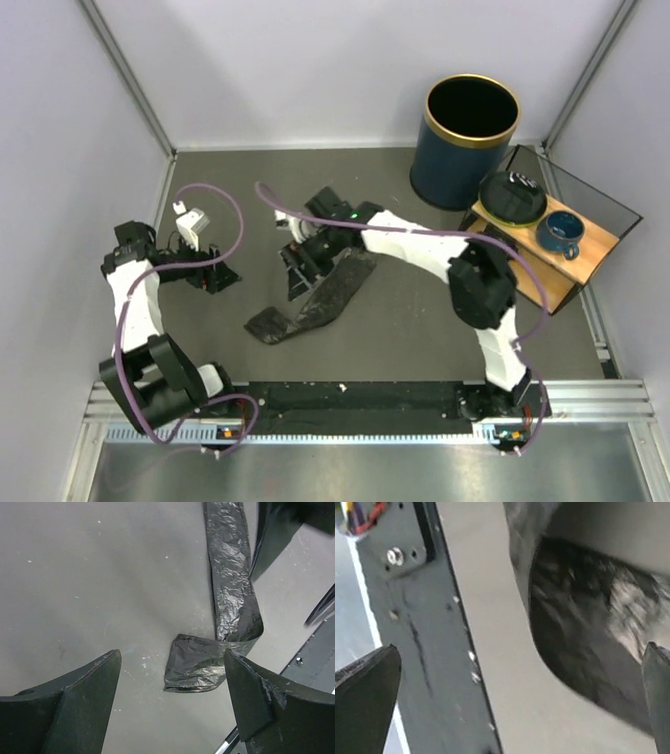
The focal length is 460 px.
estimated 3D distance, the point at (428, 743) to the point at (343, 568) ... 18.6 cm
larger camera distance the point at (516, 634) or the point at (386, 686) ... The point at (516, 634)
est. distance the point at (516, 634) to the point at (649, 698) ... 17.7 cm
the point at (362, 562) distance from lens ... 42.5 cm
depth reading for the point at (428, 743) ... 41.0 cm
